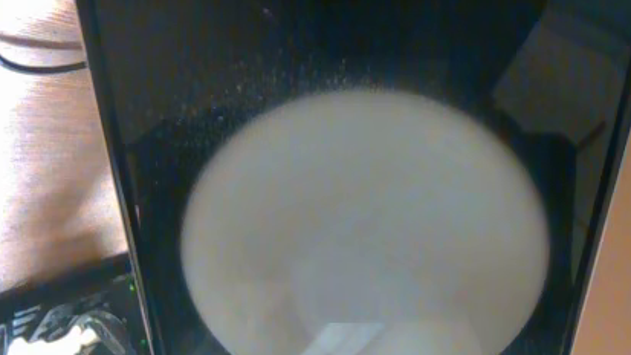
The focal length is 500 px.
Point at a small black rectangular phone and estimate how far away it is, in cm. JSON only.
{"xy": [367, 100], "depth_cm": 6.9}
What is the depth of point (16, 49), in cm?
27.5
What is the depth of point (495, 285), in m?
0.080
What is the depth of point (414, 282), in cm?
8.0
